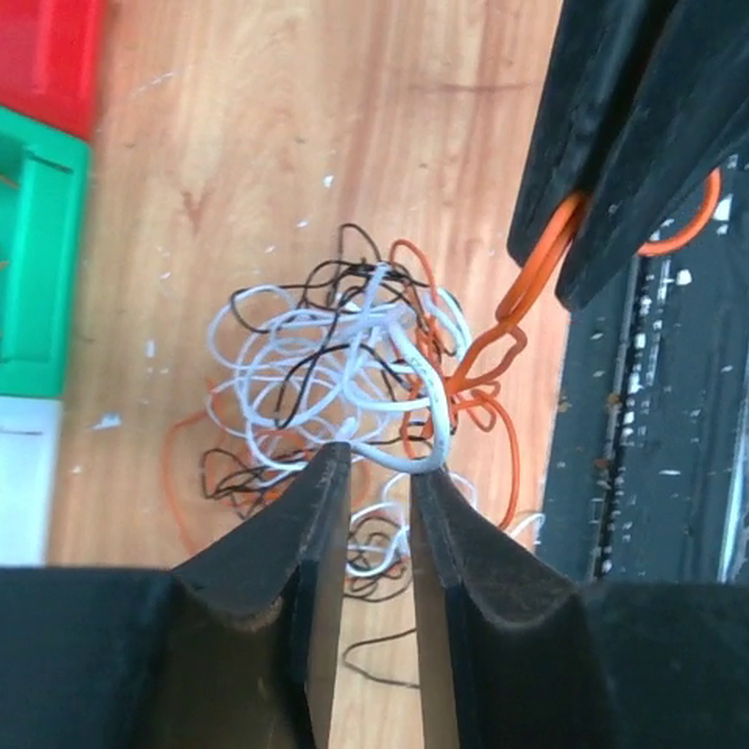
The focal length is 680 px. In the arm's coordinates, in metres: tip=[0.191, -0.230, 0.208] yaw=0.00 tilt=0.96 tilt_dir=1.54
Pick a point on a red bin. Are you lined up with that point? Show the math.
Red bin: pixel (8, 47)
Where the gripper would land, going straight down: (366, 448)
Gap right in the image ~ -0.187 m
Gap up in the image ~ 0.200 m
Image right, in the arm's axes = (cos(yaw), sin(yaw)) = (cos(0.00), sin(0.00)) = (1.000, 0.000)
Image up, in the arm's axes = (-sin(yaw), cos(yaw)) = (0.000, 1.000)
Move = gap right * image right + gap up * image up = -0.187 * (1.000, 0.000) + 0.200 * (0.000, 1.000) = (-0.187, 0.200) m
New position = tip + move = (0.191, -0.230) + (-0.187, 0.200) = (0.004, -0.030) m
Distance to move = sqrt((-0.187)**2 + 0.200**2) = 0.274 m
Lined up (within 0.02 m)? 0.274 >= 0.02, so no
